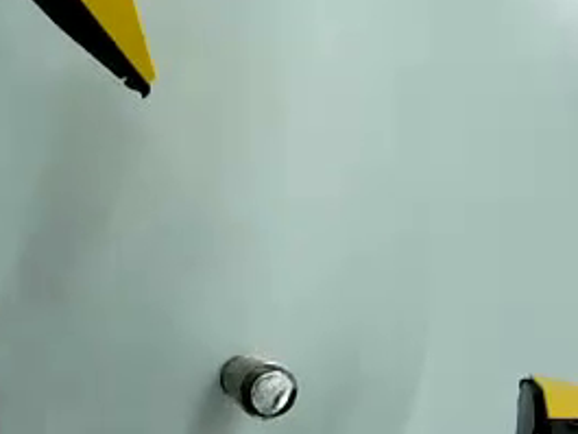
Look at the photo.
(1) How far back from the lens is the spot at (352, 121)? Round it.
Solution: I'd estimate 20 cm.
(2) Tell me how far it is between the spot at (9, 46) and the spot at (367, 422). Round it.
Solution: They're about 22 cm apart.
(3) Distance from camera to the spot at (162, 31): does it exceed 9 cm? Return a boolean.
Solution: True
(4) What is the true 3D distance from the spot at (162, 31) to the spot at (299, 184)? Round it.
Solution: About 9 cm.
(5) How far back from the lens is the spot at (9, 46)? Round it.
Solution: 17 cm or so.
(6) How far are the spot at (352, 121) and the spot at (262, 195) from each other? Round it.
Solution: Close to 5 cm.
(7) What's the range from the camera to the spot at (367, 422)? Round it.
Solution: 17 cm, roughly.
